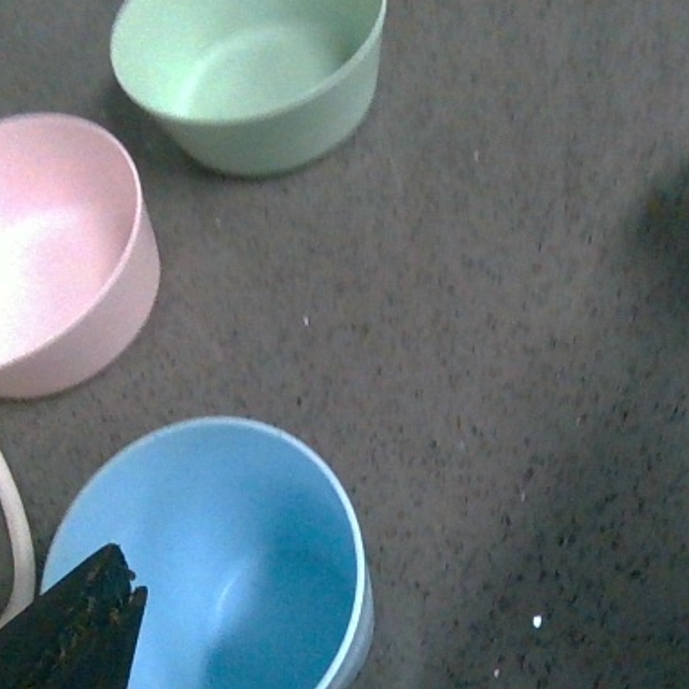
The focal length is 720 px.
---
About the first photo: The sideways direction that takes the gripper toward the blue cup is left.
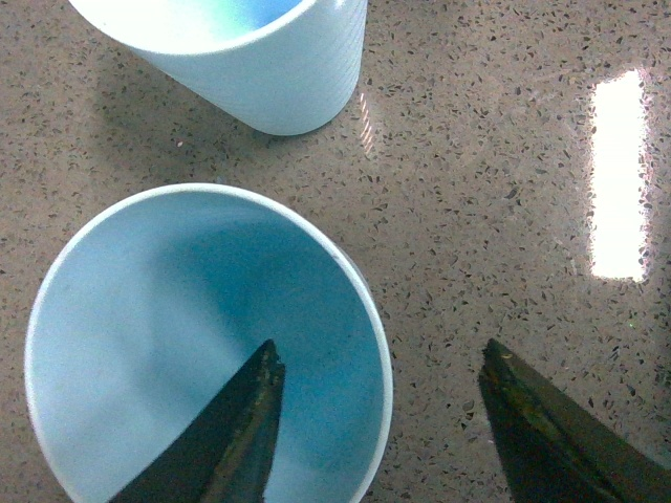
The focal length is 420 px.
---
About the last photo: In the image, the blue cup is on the left.
